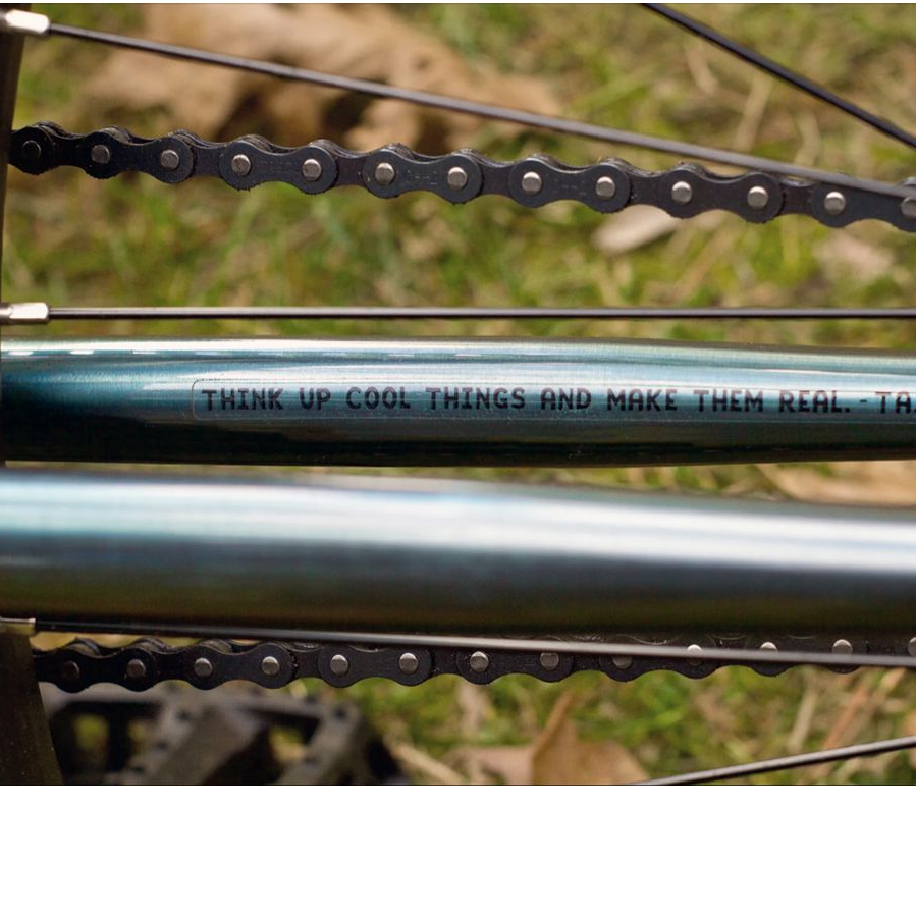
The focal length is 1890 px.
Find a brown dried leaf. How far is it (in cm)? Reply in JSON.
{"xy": [305, 103], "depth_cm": 47.1}
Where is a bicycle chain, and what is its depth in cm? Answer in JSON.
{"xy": [485, 180], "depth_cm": 33.5}
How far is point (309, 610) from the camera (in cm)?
27.3
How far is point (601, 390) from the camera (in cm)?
31.6
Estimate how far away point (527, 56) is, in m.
0.493
